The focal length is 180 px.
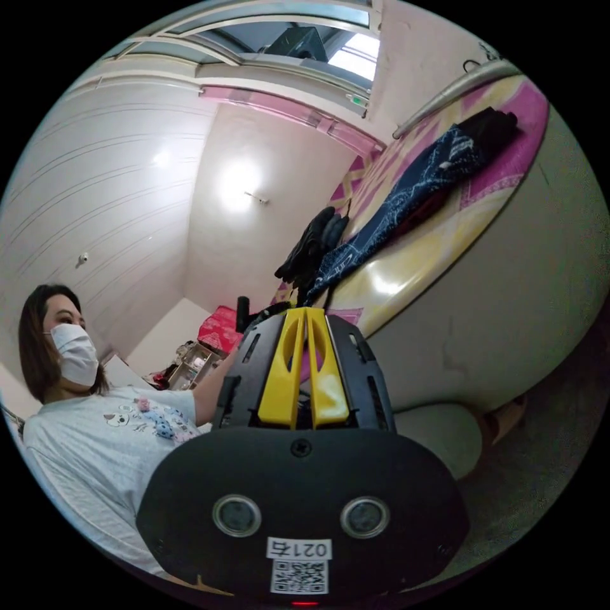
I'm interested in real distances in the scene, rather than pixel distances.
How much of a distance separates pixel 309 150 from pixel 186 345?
3.667 metres

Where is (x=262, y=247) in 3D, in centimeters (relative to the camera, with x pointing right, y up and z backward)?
(-66.4, 93.6, -257.5)

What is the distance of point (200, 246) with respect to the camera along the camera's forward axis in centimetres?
279.2

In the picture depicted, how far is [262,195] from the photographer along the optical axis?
2.093 meters

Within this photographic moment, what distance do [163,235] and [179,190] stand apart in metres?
0.769

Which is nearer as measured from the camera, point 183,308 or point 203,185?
point 203,185

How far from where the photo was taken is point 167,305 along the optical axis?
3.211 m

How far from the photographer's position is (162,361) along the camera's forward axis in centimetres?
271.9

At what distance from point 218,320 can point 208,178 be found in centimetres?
254.3

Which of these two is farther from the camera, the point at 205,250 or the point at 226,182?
the point at 205,250

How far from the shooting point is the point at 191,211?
2409 mm

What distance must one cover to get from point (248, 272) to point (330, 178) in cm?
192.8

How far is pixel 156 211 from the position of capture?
1.854 meters

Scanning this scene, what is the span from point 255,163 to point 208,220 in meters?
1.206

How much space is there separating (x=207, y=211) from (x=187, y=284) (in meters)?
1.760

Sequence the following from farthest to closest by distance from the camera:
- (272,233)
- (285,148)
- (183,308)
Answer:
1. (183,308)
2. (272,233)
3. (285,148)

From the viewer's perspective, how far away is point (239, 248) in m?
2.674

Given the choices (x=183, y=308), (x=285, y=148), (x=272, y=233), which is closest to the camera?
(x=285, y=148)

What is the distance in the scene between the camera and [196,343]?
302.3cm

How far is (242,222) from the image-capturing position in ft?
7.841

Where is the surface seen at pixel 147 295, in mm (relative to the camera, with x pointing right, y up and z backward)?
(-2900, 254, -2531)

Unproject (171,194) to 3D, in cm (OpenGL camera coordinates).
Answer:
(-201.1, 171.7, -191.3)
